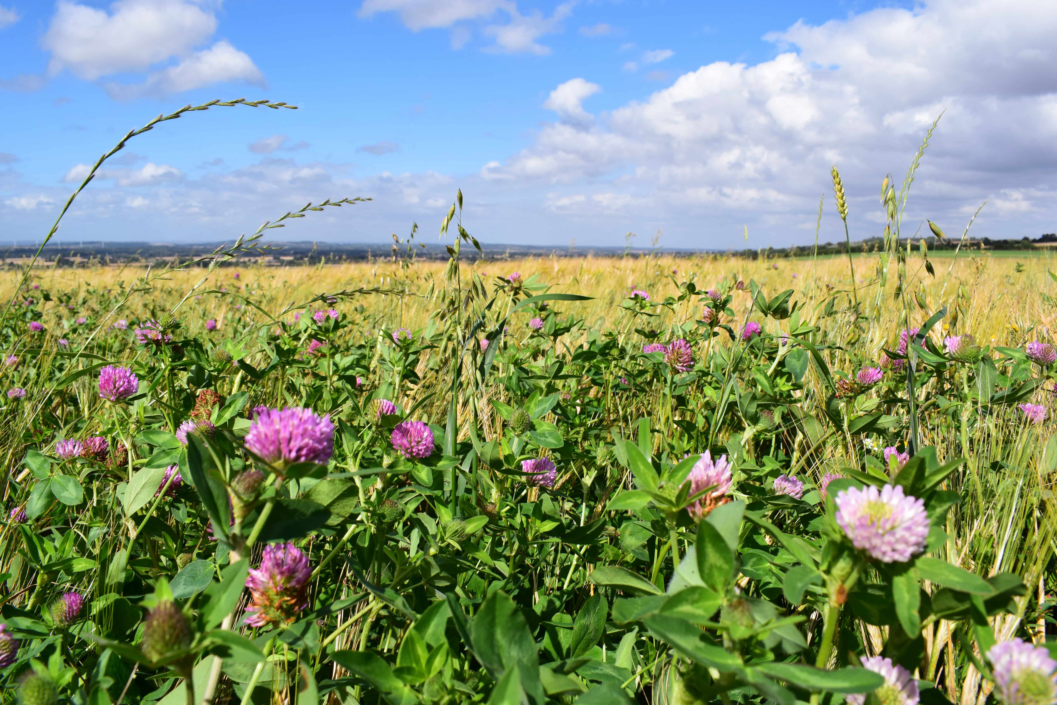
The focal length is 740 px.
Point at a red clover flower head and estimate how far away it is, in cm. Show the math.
Location: (883, 522)
Edge pixels: (836, 500), (925, 541)
Span in the image = sqrt((925 - 836)**2 + (541 - 500)**2) = 98 px
Real span ~ 2.9 cm
Depth = focal length * real span / span in the image = 740 * 2.9 / 98 = 21.9 cm
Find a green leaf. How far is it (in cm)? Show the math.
Location: (824, 678)
Edge pixels: (754, 667), (884, 684)
Span in the image = sqrt((884 - 754)**2 + (684 - 667)**2) = 131 px
Real span ~ 3.7 cm
Depth = focal length * real span / span in the image = 740 * 3.7 / 131 = 20.9 cm
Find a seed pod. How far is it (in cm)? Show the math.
Location: (165, 632)
Edge pixels: (153, 661), (175, 605)
Span in the image = sqrt((175 - 153)**2 + (661 - 605)**2) = 60 px
Real span ~ 1.8 cm
Depth = focal length * real span / span in the image = 740 * 1.8 / 60 = 22.2 cm
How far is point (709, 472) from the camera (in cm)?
29.1
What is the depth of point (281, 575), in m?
0.283
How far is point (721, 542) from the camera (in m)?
0.226
